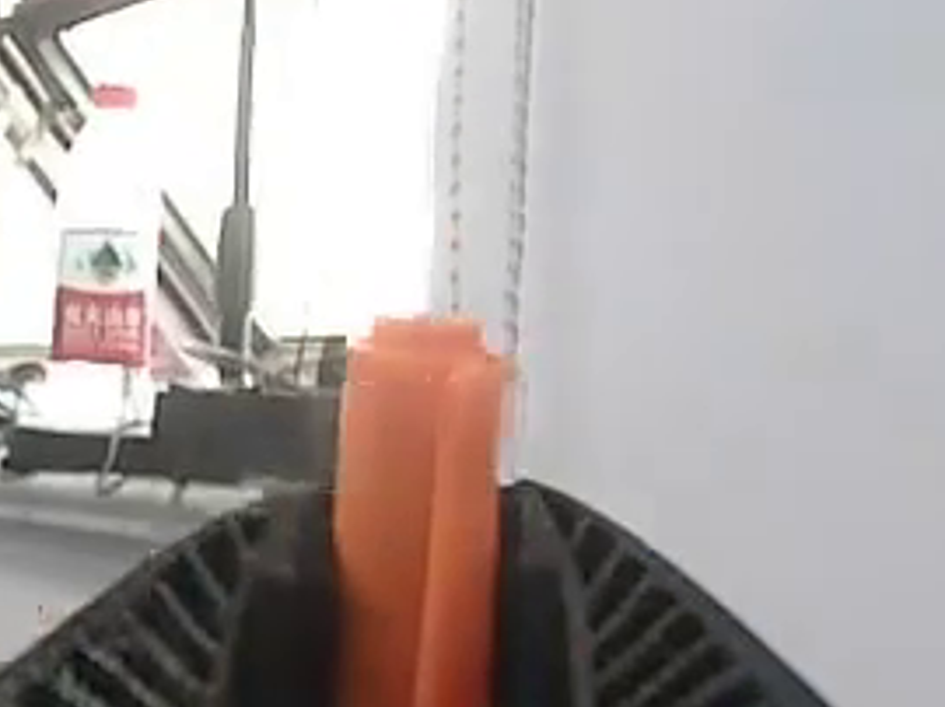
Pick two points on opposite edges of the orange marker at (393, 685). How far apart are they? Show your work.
Real size ≈ 1.1 cm
Opposite edges: (339, 682), (485, 692)
Apparent size = √((485 - 339)² + (692 - 682)²) = 146 px
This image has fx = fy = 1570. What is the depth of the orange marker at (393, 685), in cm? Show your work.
Distance from the camera = focal length · real size / apparent size = 1570 · 1.1 / 146 = 11.8 cm
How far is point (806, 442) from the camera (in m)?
0.57
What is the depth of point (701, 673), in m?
0.10
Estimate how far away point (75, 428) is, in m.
1.01
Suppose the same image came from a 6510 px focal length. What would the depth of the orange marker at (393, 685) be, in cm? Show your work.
Distance from the camera = focal length · real size / apparent size = 6510 · 1.1 / 146 = 49.0 cm
